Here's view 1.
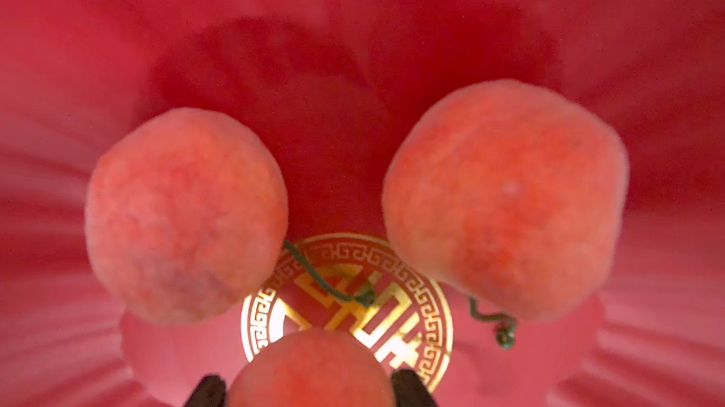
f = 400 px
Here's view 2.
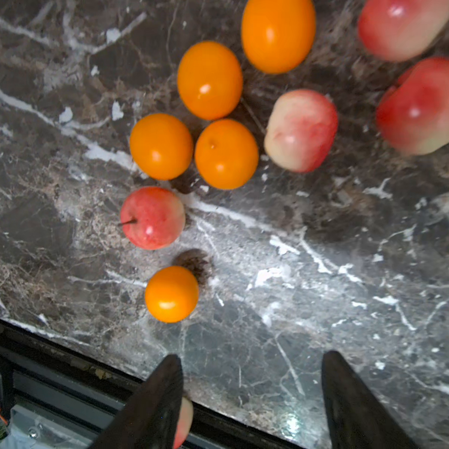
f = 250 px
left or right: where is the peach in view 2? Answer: right
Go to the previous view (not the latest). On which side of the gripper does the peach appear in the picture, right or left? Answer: left
